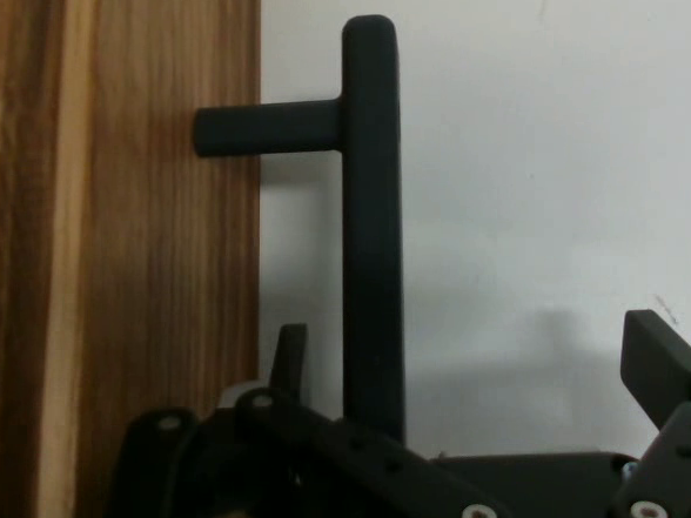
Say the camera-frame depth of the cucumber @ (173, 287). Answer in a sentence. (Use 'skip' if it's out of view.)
skip

